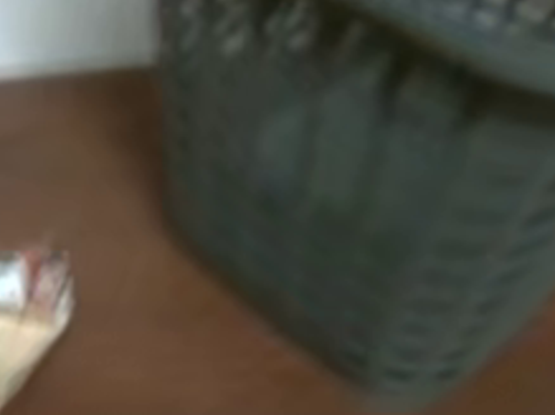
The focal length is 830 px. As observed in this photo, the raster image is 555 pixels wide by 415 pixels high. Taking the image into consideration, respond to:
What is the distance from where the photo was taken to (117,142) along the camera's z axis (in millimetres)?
644

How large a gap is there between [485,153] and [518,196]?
0.027 metres

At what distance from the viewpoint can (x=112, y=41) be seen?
70.5cm

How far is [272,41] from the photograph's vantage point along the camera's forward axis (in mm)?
369

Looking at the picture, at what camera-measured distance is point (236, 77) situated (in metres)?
0.404

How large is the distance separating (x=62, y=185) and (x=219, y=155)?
0.186 metres

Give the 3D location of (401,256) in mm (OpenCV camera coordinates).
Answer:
(56, 22, 395)

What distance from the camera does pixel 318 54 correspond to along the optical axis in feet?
1.164

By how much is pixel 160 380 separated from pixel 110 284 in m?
0.081

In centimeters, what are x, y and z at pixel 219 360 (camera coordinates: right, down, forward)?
(-3.7, 9.2, 50.9)

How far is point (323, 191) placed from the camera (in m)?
0.412

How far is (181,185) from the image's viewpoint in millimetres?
522

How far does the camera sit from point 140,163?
2.068 ft

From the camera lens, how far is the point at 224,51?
0.398 meters

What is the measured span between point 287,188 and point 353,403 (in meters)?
0.148

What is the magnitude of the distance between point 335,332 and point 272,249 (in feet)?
0.192

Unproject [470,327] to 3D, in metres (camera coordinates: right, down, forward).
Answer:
(0.092, 0.058, 0.425)

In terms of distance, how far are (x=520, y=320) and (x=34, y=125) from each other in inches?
15.13
